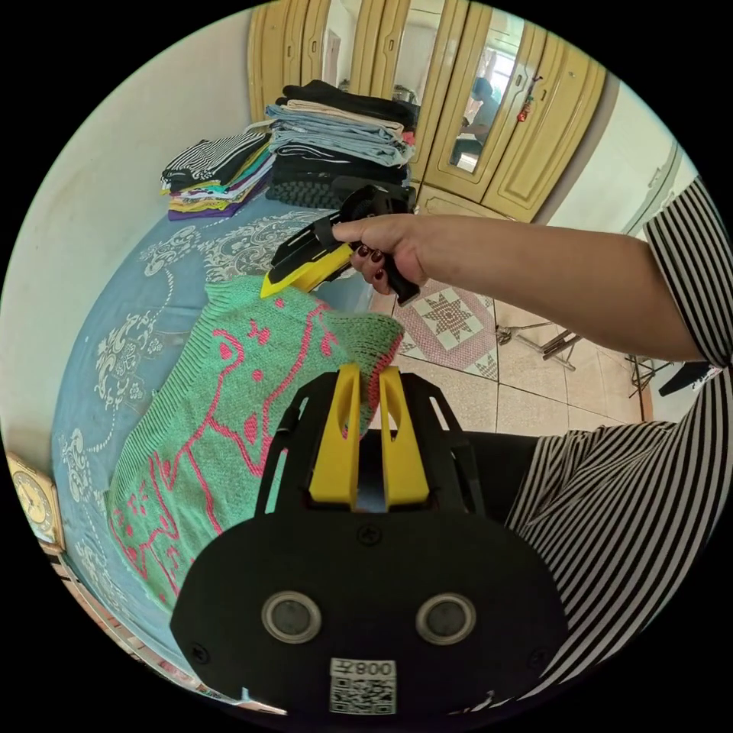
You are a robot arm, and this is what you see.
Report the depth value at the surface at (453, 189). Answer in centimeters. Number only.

108.3

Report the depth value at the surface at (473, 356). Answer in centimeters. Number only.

117.0

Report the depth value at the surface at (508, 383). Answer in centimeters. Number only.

113.9

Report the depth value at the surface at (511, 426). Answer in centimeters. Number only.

103.8

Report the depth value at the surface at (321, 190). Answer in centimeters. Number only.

54.7

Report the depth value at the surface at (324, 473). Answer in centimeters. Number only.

6.8

